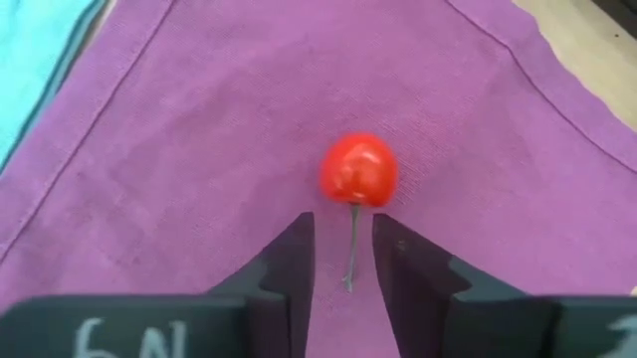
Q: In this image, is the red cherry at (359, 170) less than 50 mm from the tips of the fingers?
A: yes
